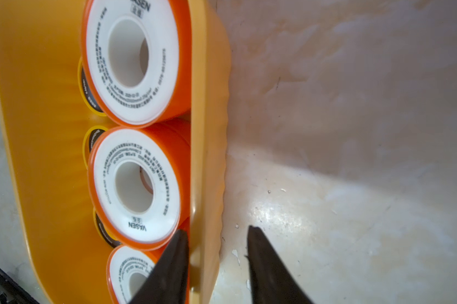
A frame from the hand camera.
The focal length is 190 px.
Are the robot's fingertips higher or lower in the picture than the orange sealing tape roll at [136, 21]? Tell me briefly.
In the picture, the robot's fingertips appear lower than the orange sealing tape roll at [136, 21].
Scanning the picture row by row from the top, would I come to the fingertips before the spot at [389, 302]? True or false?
True.
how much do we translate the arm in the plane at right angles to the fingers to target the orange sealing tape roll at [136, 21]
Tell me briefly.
Approximately 0.043 m to the left and 0.094 m up.
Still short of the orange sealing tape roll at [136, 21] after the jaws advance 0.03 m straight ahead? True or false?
true
